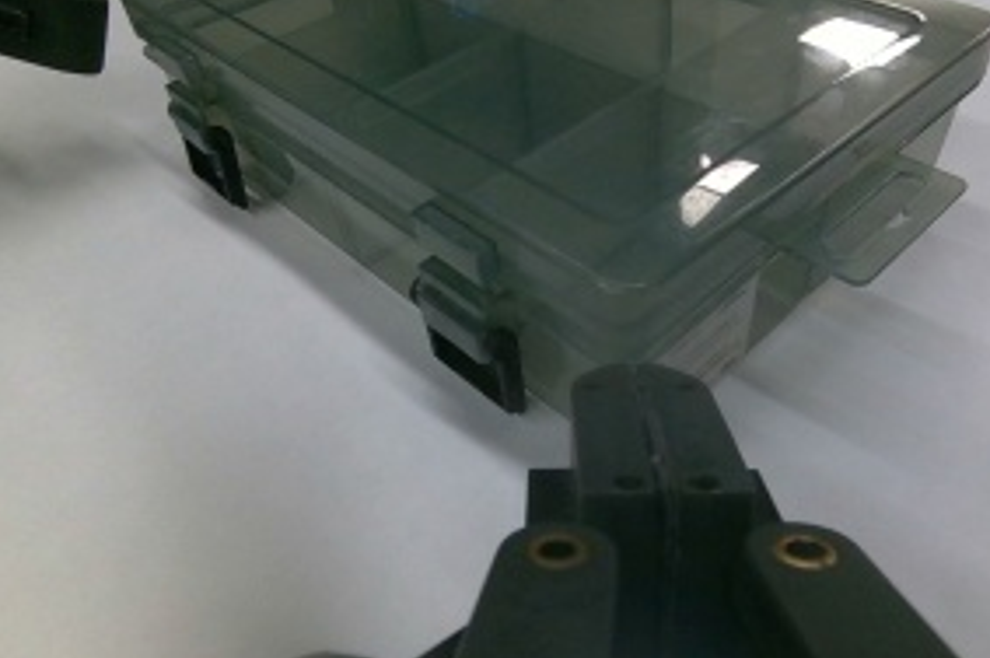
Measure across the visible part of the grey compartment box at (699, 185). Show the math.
Actual size ≈ 19.0 cm
Opposite edges: (218, 185), (960, 185)
Size in pixels = 960 - 218 = 742 px
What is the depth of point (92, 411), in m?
0.177
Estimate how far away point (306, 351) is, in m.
0.184
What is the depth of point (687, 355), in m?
0.146
